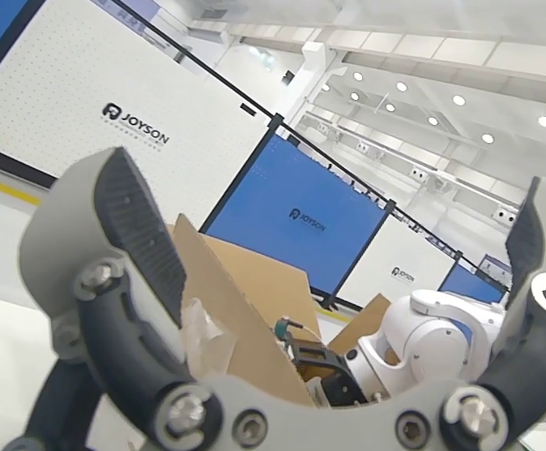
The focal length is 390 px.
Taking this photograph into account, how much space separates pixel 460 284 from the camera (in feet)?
14.309

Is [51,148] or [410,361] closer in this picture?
[410,361]

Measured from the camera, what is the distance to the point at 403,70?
10646mm

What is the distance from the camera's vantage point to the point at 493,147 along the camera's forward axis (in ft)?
33.428

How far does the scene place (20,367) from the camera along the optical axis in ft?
1.658

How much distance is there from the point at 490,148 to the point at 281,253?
9.650m

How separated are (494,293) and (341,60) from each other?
9.807m

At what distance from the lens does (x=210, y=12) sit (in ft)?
44.135

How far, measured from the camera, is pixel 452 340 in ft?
1.402

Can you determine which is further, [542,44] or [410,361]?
[542,44]

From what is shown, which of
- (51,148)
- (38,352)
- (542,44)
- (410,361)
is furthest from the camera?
(542,44)

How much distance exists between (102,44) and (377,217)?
2.505 m

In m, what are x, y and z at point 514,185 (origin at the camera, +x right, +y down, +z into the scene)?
(6.458, -0.980, 9.580)

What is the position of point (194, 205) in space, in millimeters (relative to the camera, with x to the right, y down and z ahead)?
(-531, -140, 2775)

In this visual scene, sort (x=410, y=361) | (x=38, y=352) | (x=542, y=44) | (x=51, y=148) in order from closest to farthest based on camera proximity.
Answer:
(x=410, y=361) < (x=38, y=352) < (x=51, y=148) < (x=542, y=44)

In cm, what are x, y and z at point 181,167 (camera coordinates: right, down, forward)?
(-59.3, -37.9, 260.7)

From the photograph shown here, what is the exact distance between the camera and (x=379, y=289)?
151.98 inches

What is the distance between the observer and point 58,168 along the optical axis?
2.361 meters

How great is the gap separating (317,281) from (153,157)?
5.793 feet

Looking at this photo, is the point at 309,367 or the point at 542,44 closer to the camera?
the point at 309,367

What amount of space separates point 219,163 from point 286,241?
2.907 feet

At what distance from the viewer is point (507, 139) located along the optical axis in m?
9.937

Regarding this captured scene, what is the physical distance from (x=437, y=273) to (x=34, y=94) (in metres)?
3.829
